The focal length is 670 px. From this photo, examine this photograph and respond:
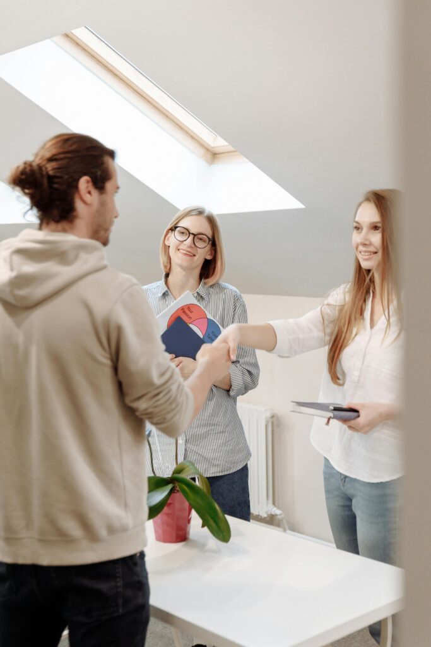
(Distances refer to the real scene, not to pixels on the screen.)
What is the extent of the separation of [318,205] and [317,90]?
646 mm

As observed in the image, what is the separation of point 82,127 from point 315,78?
1.22 metres

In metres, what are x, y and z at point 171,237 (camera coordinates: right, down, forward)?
(-0.15, -0.29, 2.25)

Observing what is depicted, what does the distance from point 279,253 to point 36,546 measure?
237 cm

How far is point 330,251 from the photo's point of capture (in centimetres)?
302

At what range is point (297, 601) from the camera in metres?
1.37

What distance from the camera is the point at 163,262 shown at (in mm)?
2318

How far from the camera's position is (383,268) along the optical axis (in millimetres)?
1843

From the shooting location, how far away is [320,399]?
79.8 inches

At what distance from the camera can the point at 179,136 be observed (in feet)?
10.4

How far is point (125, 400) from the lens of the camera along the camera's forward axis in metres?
1.10

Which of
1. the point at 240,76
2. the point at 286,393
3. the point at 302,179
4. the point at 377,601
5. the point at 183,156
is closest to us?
the point at 377,601

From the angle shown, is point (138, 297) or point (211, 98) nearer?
point (138, 297)

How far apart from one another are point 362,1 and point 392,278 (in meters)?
0.72

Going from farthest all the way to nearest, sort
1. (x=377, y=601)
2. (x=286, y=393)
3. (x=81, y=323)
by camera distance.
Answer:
(x=286, y=393), (x=377, y=601), (x=81, y=323)

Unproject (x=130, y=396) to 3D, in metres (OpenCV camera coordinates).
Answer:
(-0.14, 0.12, 1.08)

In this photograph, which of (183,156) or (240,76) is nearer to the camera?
(240,76)

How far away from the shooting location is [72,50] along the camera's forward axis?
2816mm

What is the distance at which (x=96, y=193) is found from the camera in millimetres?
1119

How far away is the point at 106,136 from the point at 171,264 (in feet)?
3.33

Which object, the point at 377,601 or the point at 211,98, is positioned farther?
the point at 211,98

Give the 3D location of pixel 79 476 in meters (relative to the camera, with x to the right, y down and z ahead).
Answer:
(-0.21, 0.24, 1.05)

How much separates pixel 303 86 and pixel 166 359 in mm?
1322
